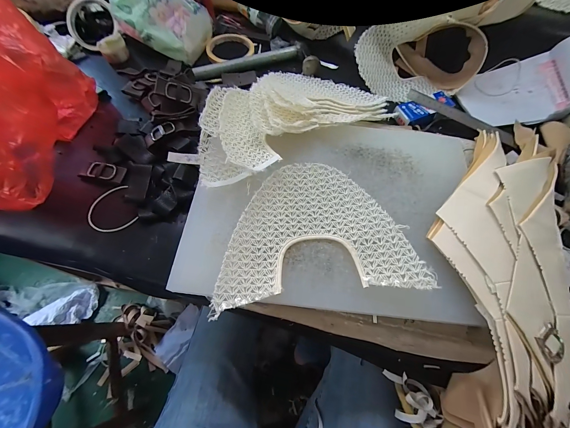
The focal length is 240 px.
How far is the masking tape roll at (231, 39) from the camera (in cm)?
48.5
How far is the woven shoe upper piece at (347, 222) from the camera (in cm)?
27.9
